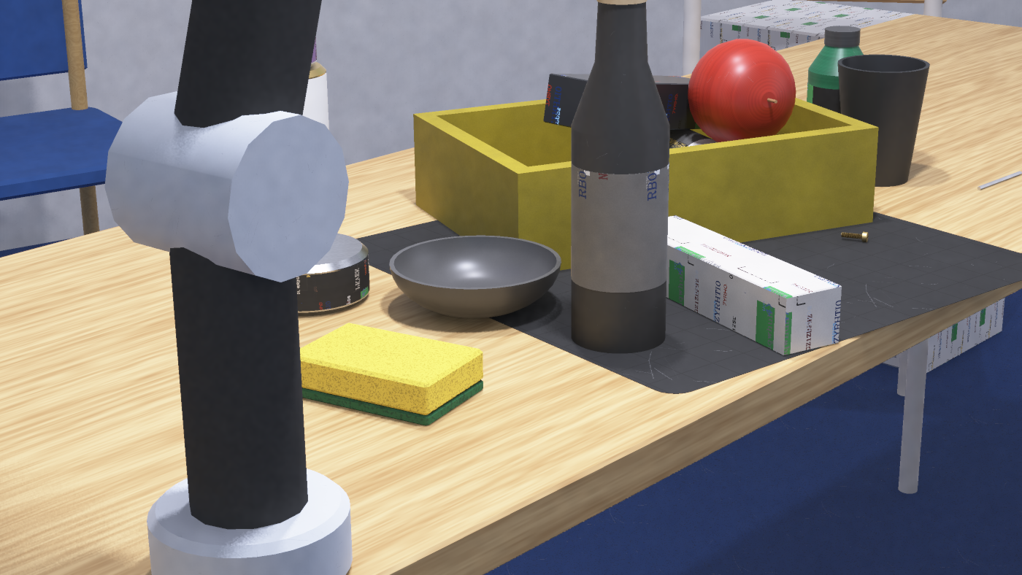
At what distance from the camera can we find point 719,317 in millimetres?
1098

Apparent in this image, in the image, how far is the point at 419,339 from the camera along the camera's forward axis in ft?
3.307

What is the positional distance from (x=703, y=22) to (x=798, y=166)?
6.177 feet

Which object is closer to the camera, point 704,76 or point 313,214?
point 313,214

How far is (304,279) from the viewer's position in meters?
1.110

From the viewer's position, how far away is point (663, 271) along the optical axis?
1053mm

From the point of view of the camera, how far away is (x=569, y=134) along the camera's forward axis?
4.562 feet

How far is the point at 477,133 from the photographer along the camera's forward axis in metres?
1.355

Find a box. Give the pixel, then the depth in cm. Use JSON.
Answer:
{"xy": [750, 290], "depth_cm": 106.3}

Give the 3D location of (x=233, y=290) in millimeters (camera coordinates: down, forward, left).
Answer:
(1, 722, 118)

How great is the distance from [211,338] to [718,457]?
6.561ft

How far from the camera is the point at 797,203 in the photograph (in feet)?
4.184

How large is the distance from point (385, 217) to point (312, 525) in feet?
1.963

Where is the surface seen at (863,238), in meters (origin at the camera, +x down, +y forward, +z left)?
(-0.036, 1.258, -0.262)

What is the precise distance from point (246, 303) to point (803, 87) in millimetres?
1138

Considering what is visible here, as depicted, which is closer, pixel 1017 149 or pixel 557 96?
pixel 557 96

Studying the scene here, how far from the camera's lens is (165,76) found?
380.5cm
